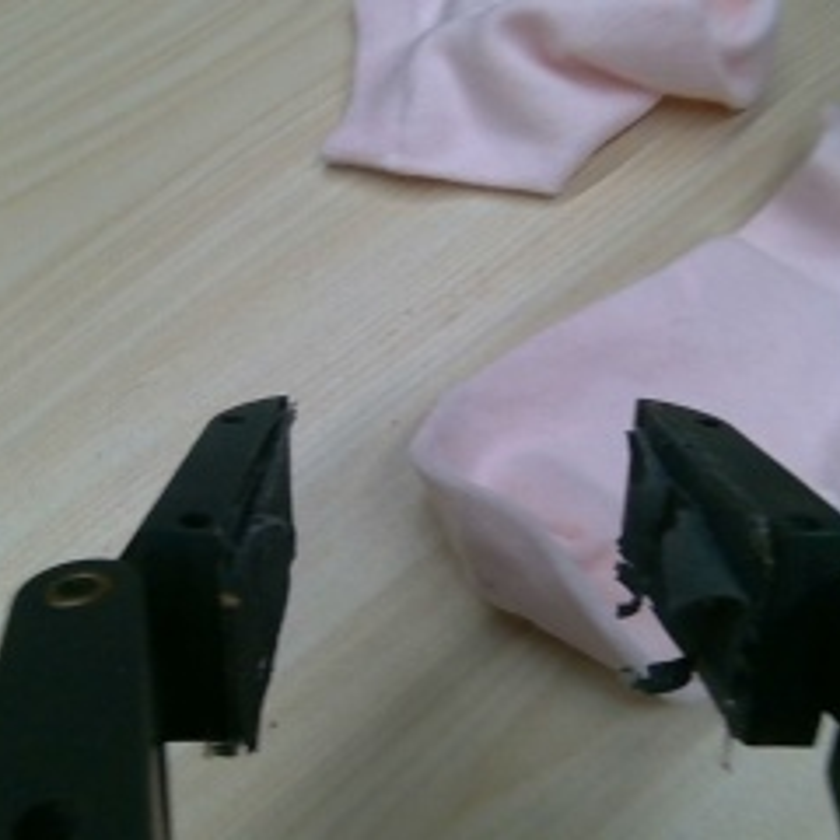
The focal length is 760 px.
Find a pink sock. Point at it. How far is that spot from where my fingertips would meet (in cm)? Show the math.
Where the fingertips would meet: at (460, 470), depth ≈ 11.4 cm
Pink sock: at (502, 82), depth ≈ 18.3 cm
Ahead = object depth − fingertip depth = 18.3 − 11.4 = 6.9 cm
Right of the fingertips ≈ 1.6 cm
Down from the fingertips ≈ -8.9 cm
Total distance = √(ahead² + right² + down²) = √(6.9² + 1.6² + (-8.9)²) = 11.4 cm
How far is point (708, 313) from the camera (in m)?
0.174
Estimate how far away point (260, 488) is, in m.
0.088
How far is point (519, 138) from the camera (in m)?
0.187
